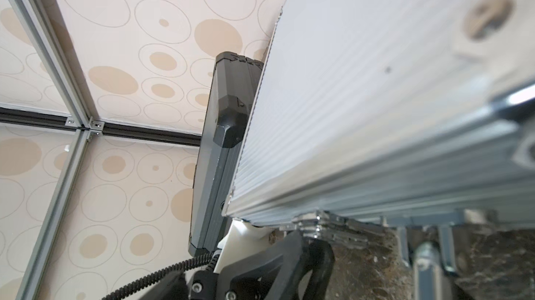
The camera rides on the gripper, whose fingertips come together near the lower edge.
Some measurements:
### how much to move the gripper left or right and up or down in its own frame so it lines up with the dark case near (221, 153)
left 0.116m; down 0.073m

